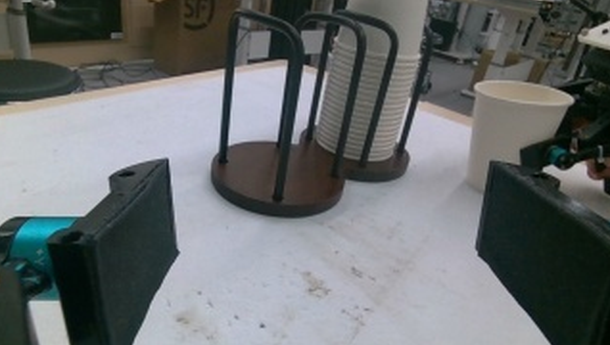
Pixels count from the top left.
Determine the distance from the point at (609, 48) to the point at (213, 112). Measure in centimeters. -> 36.6 cm
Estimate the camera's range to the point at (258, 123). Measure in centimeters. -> 44.9 cm
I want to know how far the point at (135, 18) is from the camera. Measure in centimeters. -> 278.7 cm
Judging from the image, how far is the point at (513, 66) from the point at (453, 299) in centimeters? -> 288.2 cm
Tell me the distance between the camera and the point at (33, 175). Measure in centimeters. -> 29.2 cm
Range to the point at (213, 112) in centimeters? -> 45.7 cm
